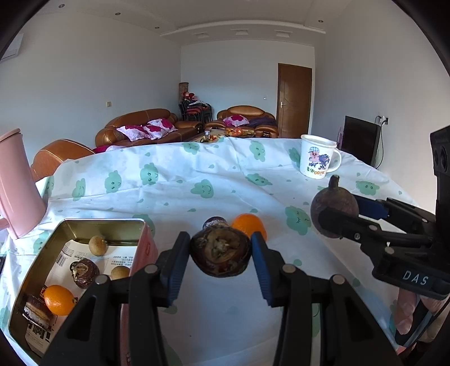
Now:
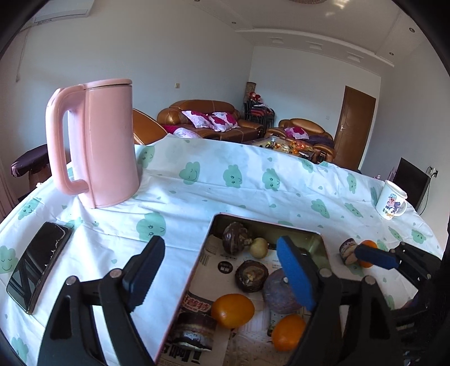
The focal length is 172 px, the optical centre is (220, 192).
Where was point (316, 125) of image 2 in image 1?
[254, 108]
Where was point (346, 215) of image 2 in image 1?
[240, 188]
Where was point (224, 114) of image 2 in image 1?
[159, 120]
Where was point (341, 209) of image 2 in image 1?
[235, 183]
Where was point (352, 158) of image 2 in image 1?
[298, 130]
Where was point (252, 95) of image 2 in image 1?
[185, 95]
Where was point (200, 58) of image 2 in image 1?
[128, 71]
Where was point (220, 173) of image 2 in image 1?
[102, 182]
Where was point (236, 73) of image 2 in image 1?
[166, 77]
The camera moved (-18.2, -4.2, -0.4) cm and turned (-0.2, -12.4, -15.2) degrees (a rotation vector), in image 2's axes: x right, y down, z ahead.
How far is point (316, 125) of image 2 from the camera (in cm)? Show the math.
In image 1: (254, 108)
Lens distortion: too large to triangulate
Depth by eye ≈ 331.0 cm
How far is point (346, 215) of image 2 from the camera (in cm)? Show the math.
In image 1: (240, 188)
Lens distortion: too large to triangulate
Depth by eye ≈ 31.6 cm
